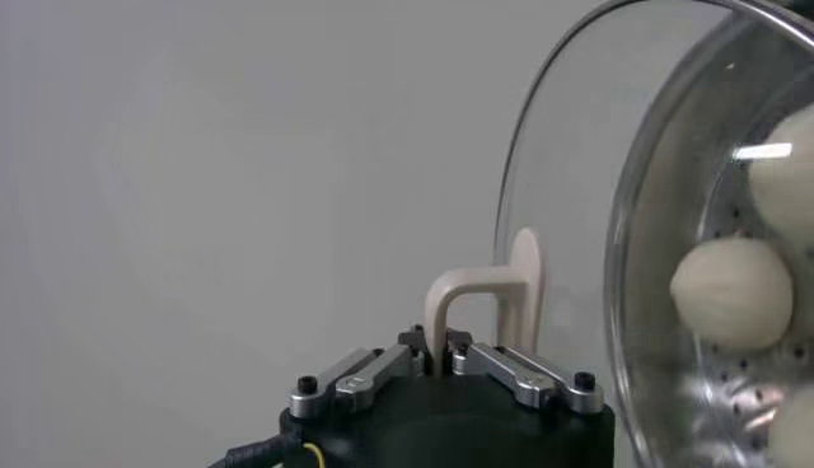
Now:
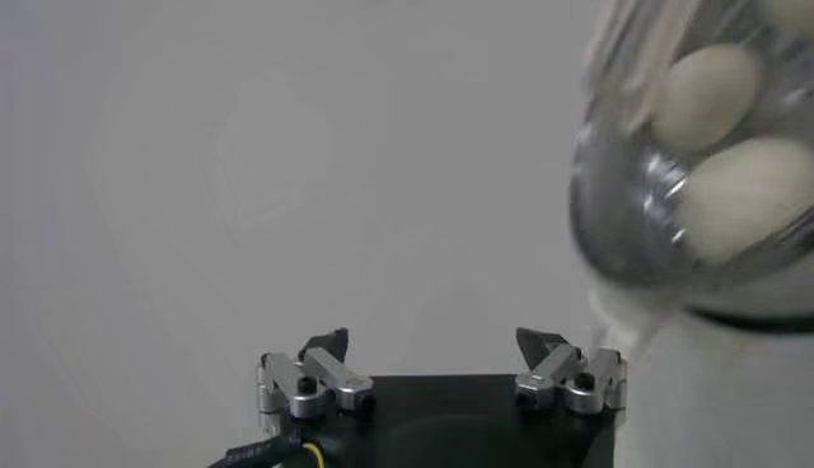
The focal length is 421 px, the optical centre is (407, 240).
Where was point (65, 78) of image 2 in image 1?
[81, 329]
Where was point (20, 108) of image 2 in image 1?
[41, 368]
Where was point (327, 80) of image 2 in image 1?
[334, 275]
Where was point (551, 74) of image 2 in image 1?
[559, 218]
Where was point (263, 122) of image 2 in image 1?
[278, 330]
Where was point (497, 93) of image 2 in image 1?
[509, 249]
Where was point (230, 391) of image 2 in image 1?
out of view
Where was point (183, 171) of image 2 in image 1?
[205, 395]
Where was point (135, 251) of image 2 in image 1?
out of view
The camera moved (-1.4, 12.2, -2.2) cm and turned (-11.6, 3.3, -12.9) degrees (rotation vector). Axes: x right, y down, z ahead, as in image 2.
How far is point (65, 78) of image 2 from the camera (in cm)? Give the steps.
Same point in image 1: (81, 329)
Lens distortion: small
With the camera's turn undone = (81, 329) rotated by (11.6, -3.3, 12.9) degrees = (39, 165)
Disparity in y = 165 − 78 = 87 px
Pixels from centre = 165 − 240 = -75 px
Depth = (focal length × move down − pixels from centre × move ahead) ÷ disparity = (421 × 12.2 − (-75) × (-2.2)) ÷ 87 = (5136.2 − 165) ÷ 87 = 4971.2 ÷ 87 = 57.1 cm
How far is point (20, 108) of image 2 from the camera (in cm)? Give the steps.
Same point in image 1: (41, 368)
Lens distortion: small
With the camera's turn undone = (41, 368) rotated by (11.6, -3.3, 12.9) degrees = (-6, 195)
Disparity in y = 195 − 108 = 87 px
Pixels from centre = 195 − 240 = -45 px
Depth = (focal length × move down − pixels from centre × move ahead) ÷ disparity = (421 × 12.2 − (-45) × (-2.2)) ÷ 87 = (5136.2 − 99) ÷ 87 = 5037.2 ÷ 87 = 57.9 cm
